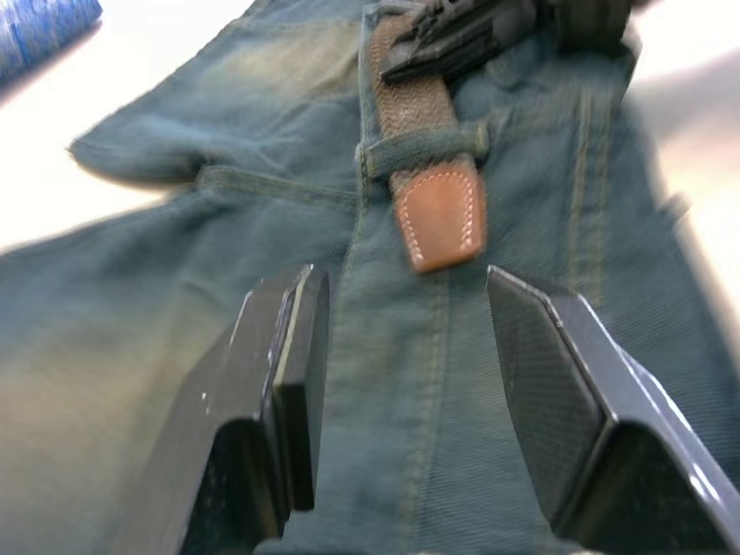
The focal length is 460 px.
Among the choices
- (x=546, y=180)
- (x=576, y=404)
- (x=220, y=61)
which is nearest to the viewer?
(x=576, y=404)

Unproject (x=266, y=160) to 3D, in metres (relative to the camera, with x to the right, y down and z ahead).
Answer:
(-0.058, -0.067, 0.265)

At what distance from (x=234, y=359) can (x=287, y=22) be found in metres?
0.396

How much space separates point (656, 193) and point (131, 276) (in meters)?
0.244

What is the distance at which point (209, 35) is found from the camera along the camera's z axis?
0.431m

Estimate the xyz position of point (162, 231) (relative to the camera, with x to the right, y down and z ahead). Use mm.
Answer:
(-113, -24, 251)

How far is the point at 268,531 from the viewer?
0.065 metres

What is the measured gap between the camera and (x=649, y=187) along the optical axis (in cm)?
16.6

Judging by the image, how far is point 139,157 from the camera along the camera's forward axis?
0.316 meters

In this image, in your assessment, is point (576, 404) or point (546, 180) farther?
point (546, 180)

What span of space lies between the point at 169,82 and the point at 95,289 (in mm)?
221

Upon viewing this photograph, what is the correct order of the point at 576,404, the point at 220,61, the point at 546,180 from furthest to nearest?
the point at 220,61 > the point at 546,180 > the point at 576,404

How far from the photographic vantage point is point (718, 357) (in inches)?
5.06

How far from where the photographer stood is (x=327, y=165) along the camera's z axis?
0.241m

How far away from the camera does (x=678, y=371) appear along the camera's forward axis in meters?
0.129

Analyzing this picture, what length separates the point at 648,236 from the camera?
154 millimetres

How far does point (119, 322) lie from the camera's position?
0.222m

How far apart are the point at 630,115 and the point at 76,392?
272 millimetres

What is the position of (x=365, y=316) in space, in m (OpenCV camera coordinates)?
(0.000, 0.016, 0.175)

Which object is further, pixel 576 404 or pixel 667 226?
pixel 667 226

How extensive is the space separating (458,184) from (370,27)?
0.145 m

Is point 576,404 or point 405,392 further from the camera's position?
point 405,392
